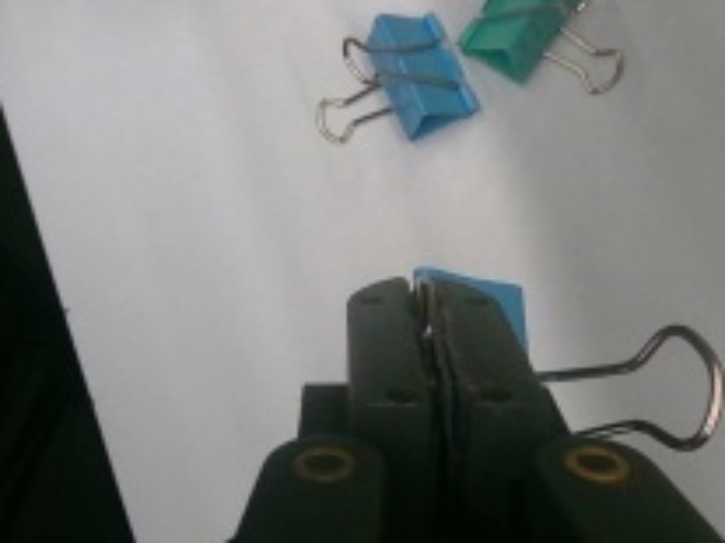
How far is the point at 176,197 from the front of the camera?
0.971 ft

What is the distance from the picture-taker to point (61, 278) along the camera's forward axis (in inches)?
11.66

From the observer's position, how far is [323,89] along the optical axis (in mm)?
296

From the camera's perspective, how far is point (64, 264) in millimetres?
297

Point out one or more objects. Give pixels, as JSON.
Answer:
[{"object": "blue binder clip", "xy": [513, 310]}]

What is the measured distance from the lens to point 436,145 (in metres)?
0.288

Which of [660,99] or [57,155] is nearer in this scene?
[660,99]

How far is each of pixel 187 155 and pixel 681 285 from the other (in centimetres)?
18.9

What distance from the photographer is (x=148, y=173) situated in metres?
0.299

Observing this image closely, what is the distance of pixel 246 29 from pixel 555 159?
12.9 centimetres

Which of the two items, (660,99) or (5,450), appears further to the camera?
(5,450)

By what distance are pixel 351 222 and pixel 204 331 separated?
0.069 m

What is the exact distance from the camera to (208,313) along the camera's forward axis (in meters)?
0.287

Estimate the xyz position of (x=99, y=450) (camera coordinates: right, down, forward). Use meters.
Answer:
(-0.129, 0.088, 0.367)

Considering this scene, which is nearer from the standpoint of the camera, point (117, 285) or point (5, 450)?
point (117, 285)

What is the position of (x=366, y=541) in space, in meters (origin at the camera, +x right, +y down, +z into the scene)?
(0.000, 0.023, 0.063)

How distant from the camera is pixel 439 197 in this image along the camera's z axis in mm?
285

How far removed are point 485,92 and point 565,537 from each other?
0.243 meters
